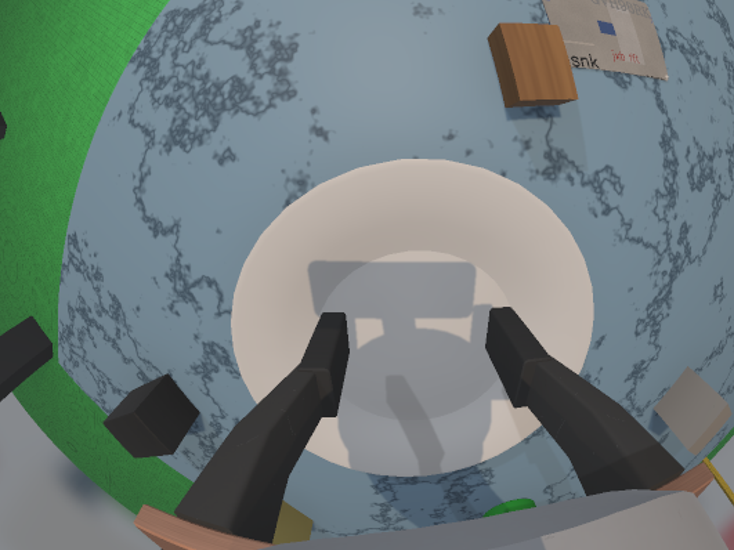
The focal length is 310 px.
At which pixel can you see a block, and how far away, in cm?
[532, 65], 9.1 cm

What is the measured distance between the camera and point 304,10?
104mm

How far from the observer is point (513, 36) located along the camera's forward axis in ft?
0.29

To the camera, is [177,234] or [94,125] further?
[94,125]

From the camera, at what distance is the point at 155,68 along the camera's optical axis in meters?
0.12

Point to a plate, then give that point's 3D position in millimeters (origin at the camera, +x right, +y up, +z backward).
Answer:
[412, 308], at (22, -16, -145)

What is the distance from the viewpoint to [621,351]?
150 mm

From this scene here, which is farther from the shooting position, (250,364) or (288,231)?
(250,364)

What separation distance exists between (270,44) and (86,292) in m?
0.21

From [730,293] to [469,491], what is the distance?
0.29 metres

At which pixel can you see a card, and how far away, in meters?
(603, 29), 0.089 meters

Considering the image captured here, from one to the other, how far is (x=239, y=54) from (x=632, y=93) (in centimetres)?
20.4

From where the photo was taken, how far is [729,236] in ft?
0.37

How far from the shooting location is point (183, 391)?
18.6cm

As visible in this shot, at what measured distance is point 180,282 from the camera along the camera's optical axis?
0.510 feet

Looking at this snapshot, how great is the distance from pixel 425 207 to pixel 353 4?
0.10 meters

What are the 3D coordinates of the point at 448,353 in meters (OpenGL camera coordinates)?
(0.042, -0.041, -0.152)

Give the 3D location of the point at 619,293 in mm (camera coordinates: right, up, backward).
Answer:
(149, -11, -138)

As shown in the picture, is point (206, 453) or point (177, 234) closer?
point (177, 234)

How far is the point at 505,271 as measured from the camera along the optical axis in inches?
5.22
